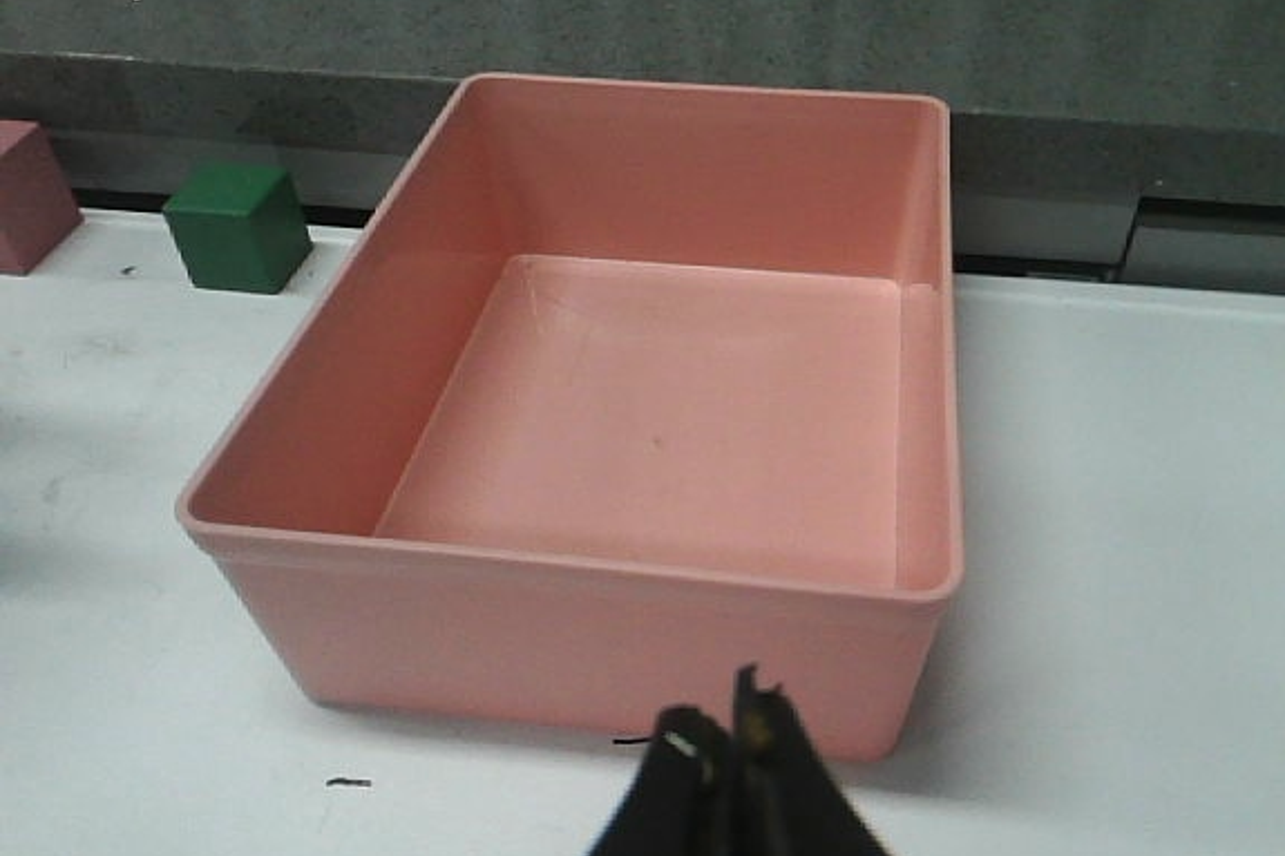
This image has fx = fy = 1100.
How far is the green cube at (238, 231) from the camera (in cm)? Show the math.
True span ≈ 7.2 cm
Endpoints: (216, 163), (259, 292)
Apparent span = √((259 - 216)² + (292 - 163)²) = 136 px
Depth = focal length × true span / apparent span = 1100 × 7.2 / 136 = 58.2 cm
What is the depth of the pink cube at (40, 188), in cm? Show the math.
True span ≈ 7.1 cm
Endpoints: (40, 128), (40, 260)
Apparent span = 260 - 128 = 132 px
Depth = focal length × true span / apparent span = 1100 × 7.1 / 132 = 59.2 cm
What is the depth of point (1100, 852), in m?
0.365
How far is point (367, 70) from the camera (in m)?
0.573
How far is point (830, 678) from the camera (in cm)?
34.7
